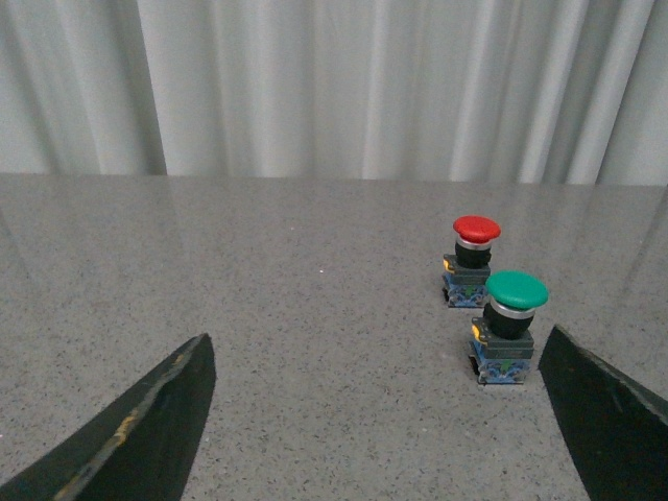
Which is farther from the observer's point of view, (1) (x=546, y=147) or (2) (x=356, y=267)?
(1) (x=546, y=147)

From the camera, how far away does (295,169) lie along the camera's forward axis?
673mm

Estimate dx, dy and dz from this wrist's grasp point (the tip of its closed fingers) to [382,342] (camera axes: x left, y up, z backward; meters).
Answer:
(-0.028, -0.049, -0.225)

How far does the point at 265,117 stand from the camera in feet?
2.03

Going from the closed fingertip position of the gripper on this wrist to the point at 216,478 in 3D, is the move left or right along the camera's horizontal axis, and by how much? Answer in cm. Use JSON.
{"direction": "left", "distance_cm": 7.5}

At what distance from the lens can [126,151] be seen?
66.3 cm

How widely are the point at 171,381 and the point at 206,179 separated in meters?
0.64

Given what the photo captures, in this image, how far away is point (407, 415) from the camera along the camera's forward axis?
266mm

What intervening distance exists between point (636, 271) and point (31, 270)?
2.036ft

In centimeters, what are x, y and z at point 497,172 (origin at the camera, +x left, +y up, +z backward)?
(-26.8, 13.7, -67.8)

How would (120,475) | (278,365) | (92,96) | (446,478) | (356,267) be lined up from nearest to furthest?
(120,475) → (446,478) → (278,365) → (356,267) → (92,96)

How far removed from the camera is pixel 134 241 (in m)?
0.48

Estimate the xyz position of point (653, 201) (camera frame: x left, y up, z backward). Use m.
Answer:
(-0.461, 0.079, -0.594)

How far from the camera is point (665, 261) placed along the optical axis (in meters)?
0.44

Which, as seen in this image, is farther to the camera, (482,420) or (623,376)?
(482,420)

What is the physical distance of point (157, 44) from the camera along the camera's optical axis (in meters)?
0.57

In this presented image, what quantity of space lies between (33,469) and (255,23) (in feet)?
2.02

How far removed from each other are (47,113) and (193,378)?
76.4 centimetres

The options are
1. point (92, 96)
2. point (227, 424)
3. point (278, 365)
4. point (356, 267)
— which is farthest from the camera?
point (92, 96)

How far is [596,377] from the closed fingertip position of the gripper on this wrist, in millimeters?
47

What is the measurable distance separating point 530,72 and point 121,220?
0.61m

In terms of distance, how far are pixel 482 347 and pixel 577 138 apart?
52.5 centimetres

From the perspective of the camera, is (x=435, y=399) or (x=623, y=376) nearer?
(x=623, y=376)

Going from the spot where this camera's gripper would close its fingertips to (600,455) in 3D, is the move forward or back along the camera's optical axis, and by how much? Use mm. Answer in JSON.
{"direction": "back", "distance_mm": 21}

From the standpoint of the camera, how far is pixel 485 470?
0.768ft

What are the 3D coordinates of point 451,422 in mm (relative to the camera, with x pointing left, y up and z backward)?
(-74, -104, -262)

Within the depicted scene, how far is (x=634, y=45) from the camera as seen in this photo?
1.847 ft
